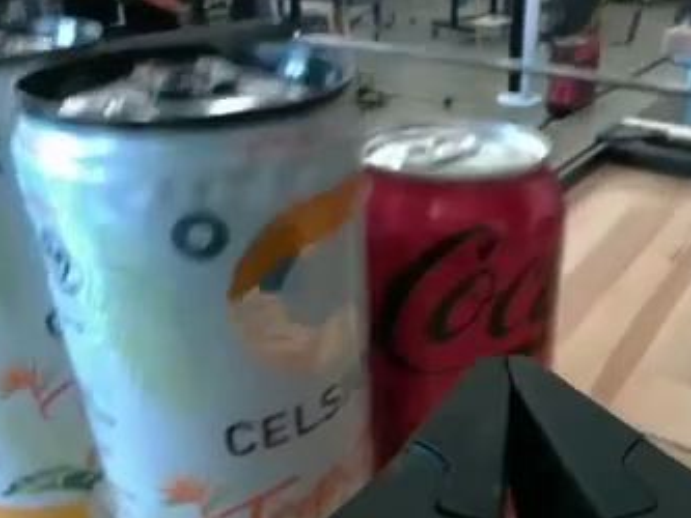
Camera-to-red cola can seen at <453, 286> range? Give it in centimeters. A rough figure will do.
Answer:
17
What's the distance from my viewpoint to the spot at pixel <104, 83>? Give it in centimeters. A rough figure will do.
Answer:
12
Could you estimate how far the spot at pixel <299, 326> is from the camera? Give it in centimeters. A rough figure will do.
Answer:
11
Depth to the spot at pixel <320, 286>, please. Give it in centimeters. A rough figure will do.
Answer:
11
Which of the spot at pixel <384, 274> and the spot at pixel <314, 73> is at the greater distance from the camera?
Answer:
spot at pixel <384, 274>
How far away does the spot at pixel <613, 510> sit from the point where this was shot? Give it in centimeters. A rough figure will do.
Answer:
6
